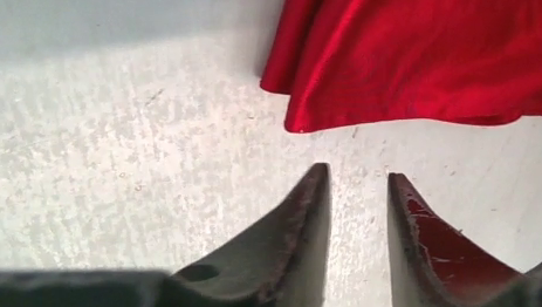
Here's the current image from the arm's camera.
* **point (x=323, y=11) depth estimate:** 16.7 centimetres.
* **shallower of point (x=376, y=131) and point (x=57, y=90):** Point (x=57, y=90).
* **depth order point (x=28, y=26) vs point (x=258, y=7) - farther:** Point (x=258, y=7).
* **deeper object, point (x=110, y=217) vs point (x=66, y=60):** Point (x=110, y=217).
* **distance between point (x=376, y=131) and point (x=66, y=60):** 13.4 centimetres.
